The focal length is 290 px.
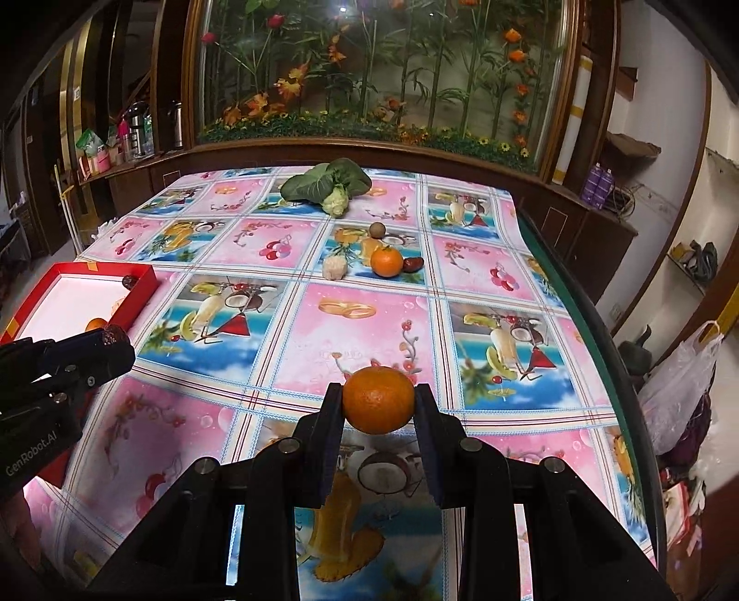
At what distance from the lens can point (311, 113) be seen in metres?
1.040

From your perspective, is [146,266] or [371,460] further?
[146,266]

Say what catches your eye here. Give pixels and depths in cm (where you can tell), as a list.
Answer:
- plastic bag (679, 384)
- leafy green vegetable (326, 185): 39.0 cm
- brown round fruit (378, 230): 36.8 cm
- glass plant display (370, 74)
- date (414, 264): 32.0 cm

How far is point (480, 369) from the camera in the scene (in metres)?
0.233

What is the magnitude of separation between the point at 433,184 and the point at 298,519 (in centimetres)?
53.6

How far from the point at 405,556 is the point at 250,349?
7.63 inches

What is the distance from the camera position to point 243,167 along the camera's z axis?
1116 mm

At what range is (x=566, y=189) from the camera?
3.714ft

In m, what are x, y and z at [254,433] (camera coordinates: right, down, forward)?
(-0.083, 0.079, 0.170)

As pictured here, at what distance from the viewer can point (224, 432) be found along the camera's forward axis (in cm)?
16.5

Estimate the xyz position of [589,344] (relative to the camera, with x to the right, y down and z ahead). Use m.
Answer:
(0.257, 0.032, 0.273)

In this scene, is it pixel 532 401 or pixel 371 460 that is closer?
pixel 371 460

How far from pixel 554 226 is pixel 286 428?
56.80 inches

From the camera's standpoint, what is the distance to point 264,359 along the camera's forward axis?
21.6 centimetres

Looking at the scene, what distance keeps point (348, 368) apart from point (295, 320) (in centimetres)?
7.1

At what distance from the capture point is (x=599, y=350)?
26.6cm

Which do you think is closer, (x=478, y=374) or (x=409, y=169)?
(x=478, y=374)

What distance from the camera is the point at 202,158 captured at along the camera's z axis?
3.482 ft
